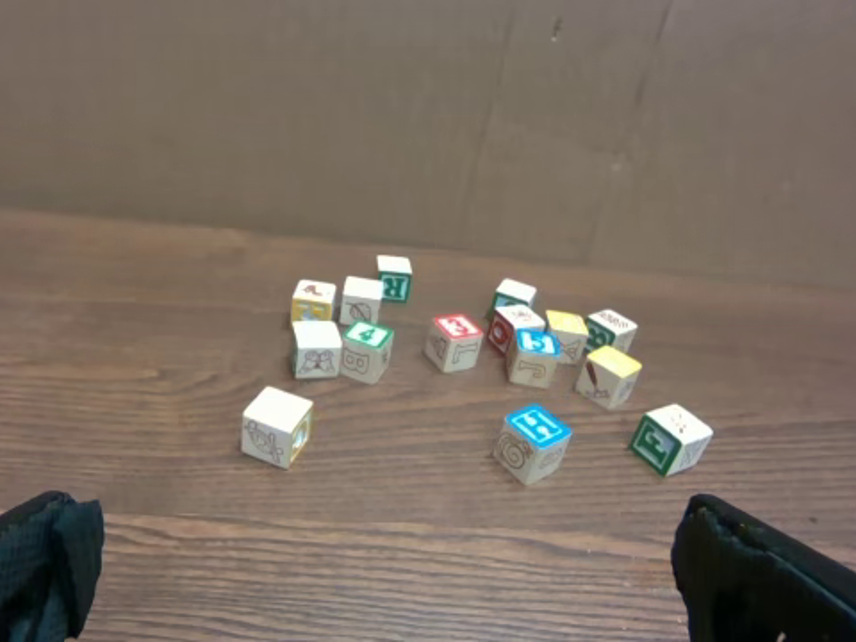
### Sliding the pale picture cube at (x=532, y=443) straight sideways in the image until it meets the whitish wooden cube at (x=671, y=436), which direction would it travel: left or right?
Right

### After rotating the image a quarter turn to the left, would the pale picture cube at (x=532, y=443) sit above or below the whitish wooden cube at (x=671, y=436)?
Below

